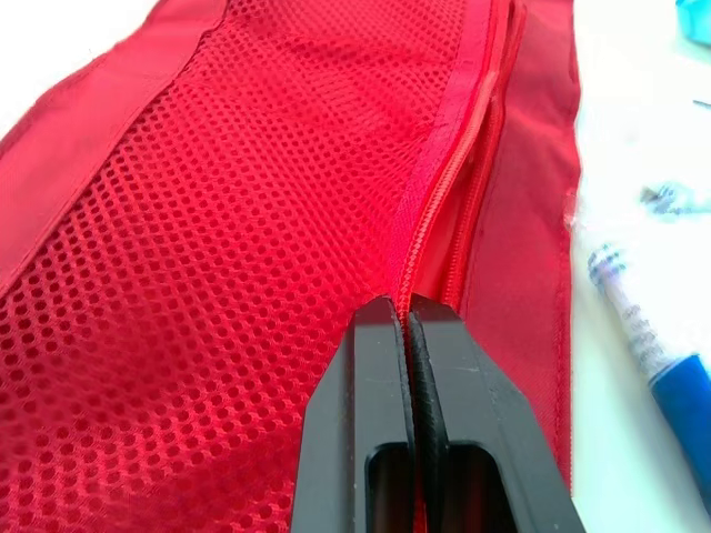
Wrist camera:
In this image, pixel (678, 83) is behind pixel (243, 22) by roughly 28 millimetres.
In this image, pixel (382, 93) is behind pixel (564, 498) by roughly 103 millimetres.
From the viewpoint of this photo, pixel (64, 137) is 144 millimetres away.
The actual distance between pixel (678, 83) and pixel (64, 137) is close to 263 millimetres.
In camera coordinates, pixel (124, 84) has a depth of 157 millimetres.
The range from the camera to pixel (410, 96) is 154 millimetres.
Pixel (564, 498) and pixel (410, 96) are 135 millimetres apart.
